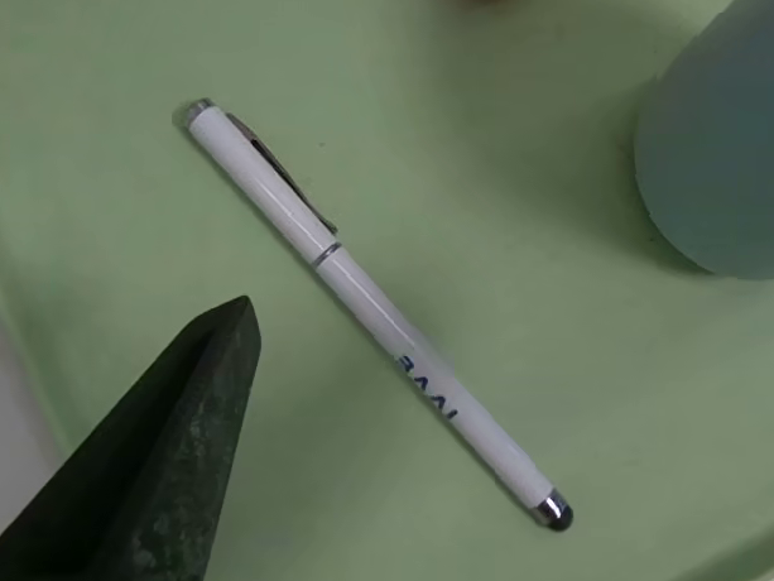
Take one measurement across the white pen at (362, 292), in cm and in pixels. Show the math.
Actual size: about 14.0 cm
Endpoints: (193, 103), (569, 525)
Apparent size = sqrt((569 - 193)^2 + (525 - 103)^2) = 565 px
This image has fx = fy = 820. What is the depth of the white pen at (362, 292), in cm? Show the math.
Depth = focal length * actual size / apparent size = 820 * 14.0 / 565 = 20.3 cm
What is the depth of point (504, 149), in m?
0.218
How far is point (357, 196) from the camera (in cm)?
20.8
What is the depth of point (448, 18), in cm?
21.6
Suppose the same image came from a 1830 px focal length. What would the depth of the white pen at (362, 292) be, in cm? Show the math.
Depth = focal length * actual size / apparent size = 1830 * 14.0 / 565 = 45.3 cm
